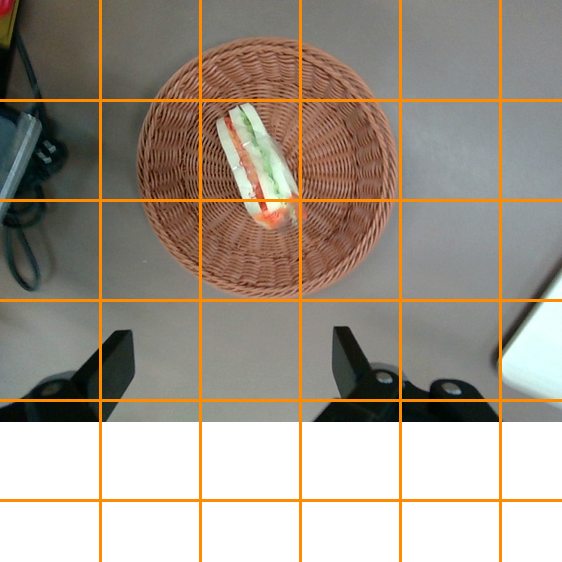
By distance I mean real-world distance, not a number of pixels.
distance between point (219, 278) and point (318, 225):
0.140m
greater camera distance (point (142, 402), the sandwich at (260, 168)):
Point (142, 402)
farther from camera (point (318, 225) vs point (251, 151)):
Point (318, 225)
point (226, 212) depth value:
0.439m
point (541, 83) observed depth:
0.385m
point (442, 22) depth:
0.377m
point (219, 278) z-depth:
0.421m
